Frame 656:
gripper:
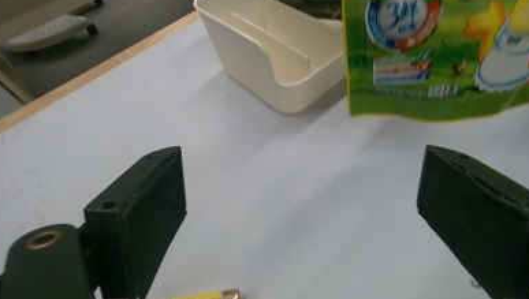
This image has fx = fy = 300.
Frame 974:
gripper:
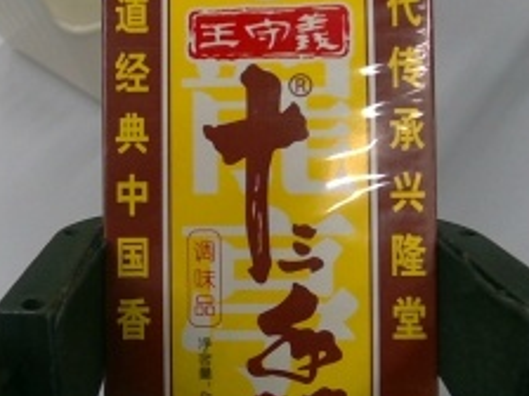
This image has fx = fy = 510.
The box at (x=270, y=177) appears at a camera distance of 82 mm.
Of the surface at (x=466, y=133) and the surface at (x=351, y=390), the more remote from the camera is the surface at (x=466, y=133).
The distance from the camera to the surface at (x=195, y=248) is 80 mm.
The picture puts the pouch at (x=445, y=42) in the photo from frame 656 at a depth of 166 mm.
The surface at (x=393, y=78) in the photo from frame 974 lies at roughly 83 mm from the camera.
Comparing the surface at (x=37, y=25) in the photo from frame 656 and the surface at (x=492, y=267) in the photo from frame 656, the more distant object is the surface at (x=37, y=25) in the photo from frame 656.
